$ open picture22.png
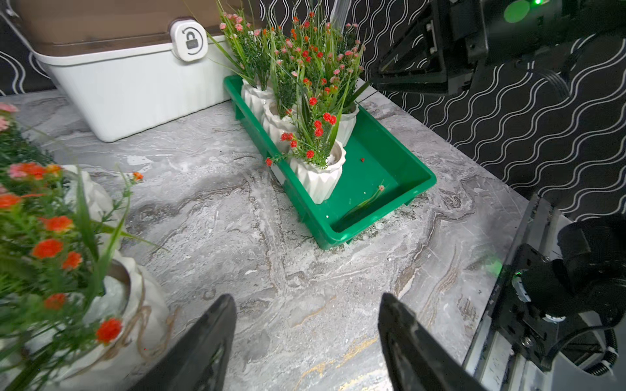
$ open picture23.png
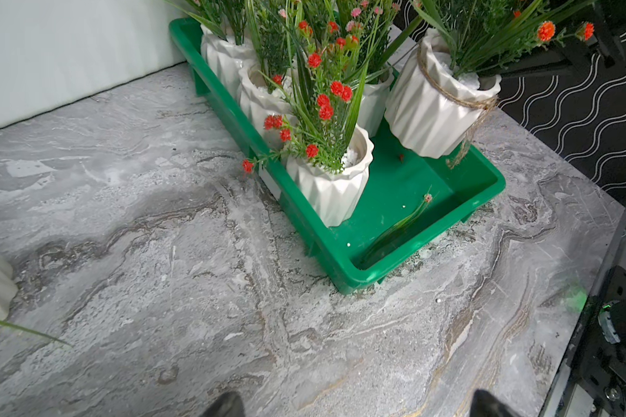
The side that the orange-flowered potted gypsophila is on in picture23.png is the right.
